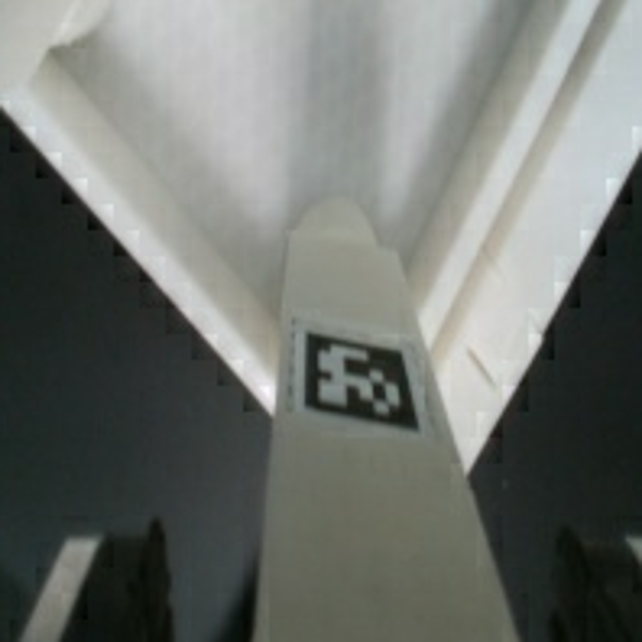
Given 4.1 cm, is pixel column 299, row 384 nearer the camera than that? Yes or no?

No.

In this photo, does pixel column 633, row 131 lie less than 9 cm from the point the shot was taken from? Yes or no?

No.

need distance pixel column 400, row 173 to pixel column 82, row 95
Answer in centimeters.

~10.2 cm.

distance camera pixel column 286, row 436
Answer in centimeters.

~8.2 cm.

How far off is pixel column 400, row 173 from whoever took this picture (centimeters)?

~17.0 cm.

Which is closest to the camera between pixel column 82, row 95 and pixel column 387, row 432?

Pixel column 387, row 432.

How far off is pixel column 526, row 254 from whoever took this picture (centimeters)?

~14.7 cm.

